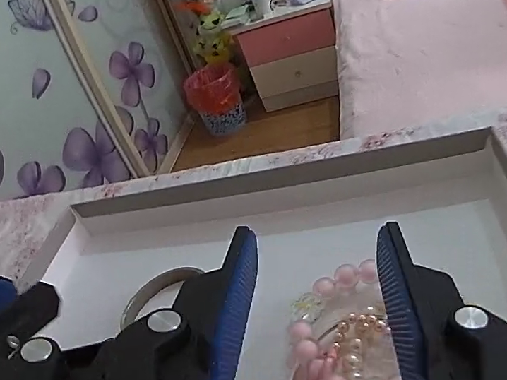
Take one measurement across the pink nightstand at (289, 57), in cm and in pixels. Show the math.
Real size ~ 45.7 cm
Edges: (277, 7), (301, 103)
Size in the image = sqrt((301 - 277)**2 + (103 - 7)**2) = 99 px
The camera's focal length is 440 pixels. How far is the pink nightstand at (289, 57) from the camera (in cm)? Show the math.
Distance = focal length * real size / size in the image = 440 * 45.7 / 99 = 203.1 cm
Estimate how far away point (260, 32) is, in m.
1.89
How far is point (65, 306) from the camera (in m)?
0.26
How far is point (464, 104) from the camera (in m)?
0.91
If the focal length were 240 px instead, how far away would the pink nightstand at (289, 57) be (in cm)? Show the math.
Distance = focal length * real size / size in the image = 240 * 45.7 / 99 = 110.8 cm
